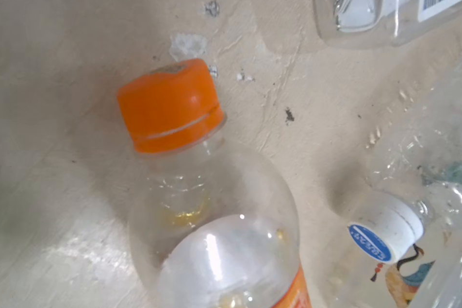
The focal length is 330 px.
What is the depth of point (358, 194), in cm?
21.2
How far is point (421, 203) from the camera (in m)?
0.174
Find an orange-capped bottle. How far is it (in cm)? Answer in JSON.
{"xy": [244, 279], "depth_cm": 10.1}
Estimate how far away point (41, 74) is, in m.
0.110
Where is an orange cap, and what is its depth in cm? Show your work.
Location: (170, 105)
Edges: (126, 124), (215, 91)
Size in pixels = sqrt((215 - 126)^2 + (124 - 91)^2) = 95 px
Physical size ≈ 2.8 cm
Depth = focal length * physical size / size in pixels = 330 * 2.8 / 95 = 9.7 cm
